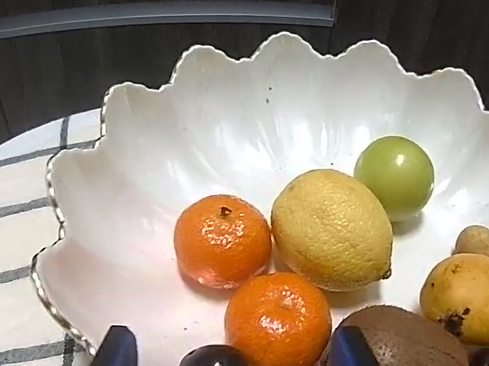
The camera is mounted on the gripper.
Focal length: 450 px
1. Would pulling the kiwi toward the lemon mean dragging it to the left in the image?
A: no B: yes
B
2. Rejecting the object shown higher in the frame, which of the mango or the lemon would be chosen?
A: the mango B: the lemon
A
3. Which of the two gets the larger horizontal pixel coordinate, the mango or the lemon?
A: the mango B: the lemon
A
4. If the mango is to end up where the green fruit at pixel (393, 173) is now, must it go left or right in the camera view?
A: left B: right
A
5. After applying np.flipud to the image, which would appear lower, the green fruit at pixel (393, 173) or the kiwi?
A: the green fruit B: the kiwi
A
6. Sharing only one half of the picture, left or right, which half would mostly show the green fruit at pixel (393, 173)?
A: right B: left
A
